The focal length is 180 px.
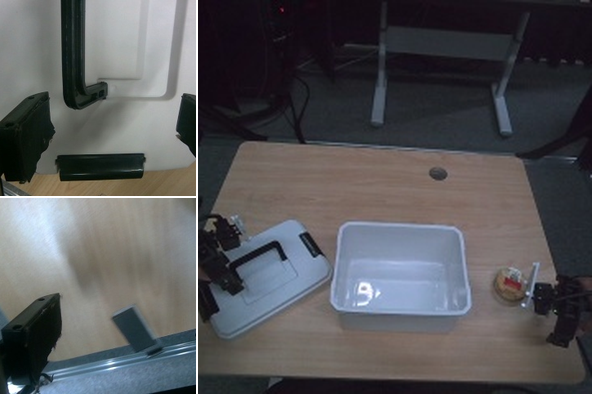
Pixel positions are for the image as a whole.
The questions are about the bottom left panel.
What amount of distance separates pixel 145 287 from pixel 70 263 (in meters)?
0.06

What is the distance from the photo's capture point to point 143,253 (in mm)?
122

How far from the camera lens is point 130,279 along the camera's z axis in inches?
5.16

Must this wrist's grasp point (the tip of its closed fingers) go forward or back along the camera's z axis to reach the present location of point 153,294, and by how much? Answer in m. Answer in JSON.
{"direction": "forward", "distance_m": 0.025}

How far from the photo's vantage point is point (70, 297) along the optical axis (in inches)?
5.51

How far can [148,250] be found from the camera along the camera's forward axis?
12.0cm

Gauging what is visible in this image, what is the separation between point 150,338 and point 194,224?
3.86 inches

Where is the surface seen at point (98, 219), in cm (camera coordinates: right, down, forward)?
(0.0, -4.9, 11.3)

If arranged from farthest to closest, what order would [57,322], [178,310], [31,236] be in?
[178,310] > [31,236] > [57,322]

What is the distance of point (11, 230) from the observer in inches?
4.65

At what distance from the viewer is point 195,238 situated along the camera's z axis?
0.12 meters

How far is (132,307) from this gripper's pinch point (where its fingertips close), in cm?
3.3

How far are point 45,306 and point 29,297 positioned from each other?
64 millimetres

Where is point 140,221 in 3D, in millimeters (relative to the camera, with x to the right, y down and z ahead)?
(27, -48, 112)

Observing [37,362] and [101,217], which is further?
[101,217]

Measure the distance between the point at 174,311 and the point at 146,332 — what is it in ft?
0.10

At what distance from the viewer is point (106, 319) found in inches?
5.87

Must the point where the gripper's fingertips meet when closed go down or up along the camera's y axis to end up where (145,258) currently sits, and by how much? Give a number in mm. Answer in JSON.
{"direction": "up", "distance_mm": 33}

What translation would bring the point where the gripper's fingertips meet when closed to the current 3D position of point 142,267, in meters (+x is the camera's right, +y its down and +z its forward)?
(0.014, -0.027, 0.015)

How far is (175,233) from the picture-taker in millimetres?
115

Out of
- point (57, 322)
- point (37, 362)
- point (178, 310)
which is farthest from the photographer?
point (178, 310)

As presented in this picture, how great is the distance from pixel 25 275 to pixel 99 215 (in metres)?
0.07

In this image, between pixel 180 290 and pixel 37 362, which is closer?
pixel 37 362

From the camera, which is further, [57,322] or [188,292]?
[188,292]

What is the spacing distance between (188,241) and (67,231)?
8.2 centimetres

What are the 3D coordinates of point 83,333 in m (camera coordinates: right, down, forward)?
(-0.012, 0.033, 0.156)

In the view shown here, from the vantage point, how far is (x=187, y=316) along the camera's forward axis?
0.476 ft
